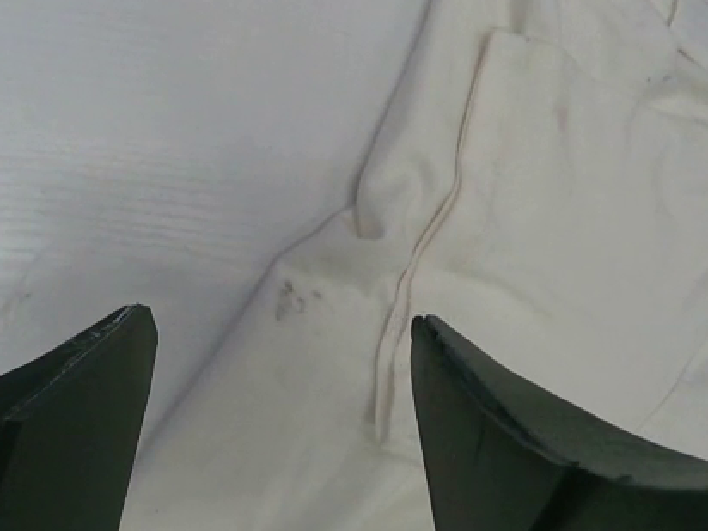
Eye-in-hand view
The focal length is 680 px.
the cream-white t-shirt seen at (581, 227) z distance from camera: 319 millimeters.
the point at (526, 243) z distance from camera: 308 millimeters.
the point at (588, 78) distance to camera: 318 millimeters.
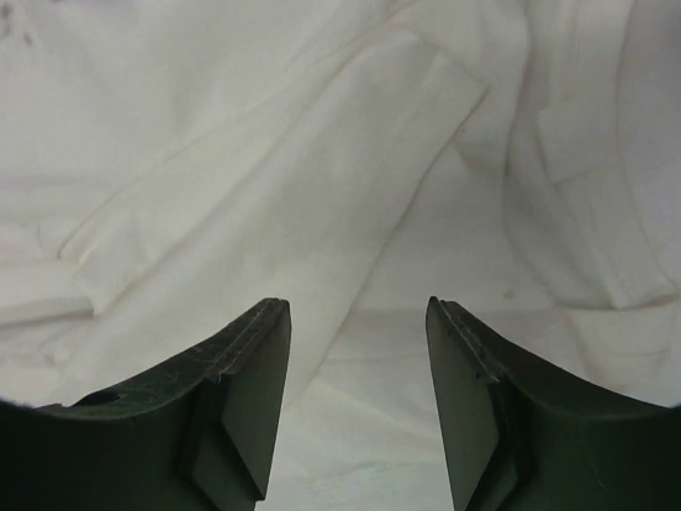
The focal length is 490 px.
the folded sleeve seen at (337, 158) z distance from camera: 209 millimeters.
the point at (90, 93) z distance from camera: 210 millimeters.
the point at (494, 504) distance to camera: 76 millimeters.
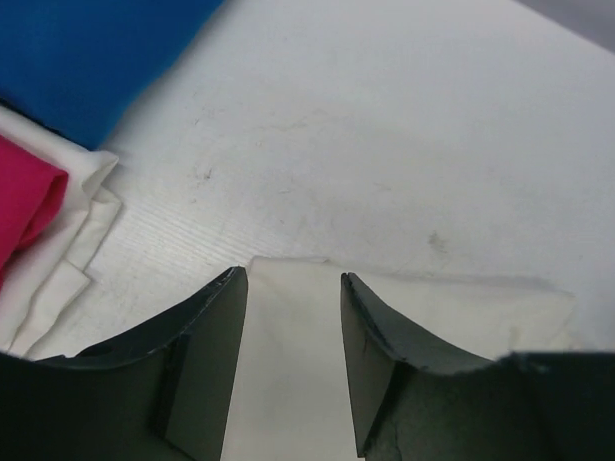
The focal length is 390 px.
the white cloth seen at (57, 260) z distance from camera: 256 millimeters.
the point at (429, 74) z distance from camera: 352 millimeters.
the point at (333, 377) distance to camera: 297 millimeters.
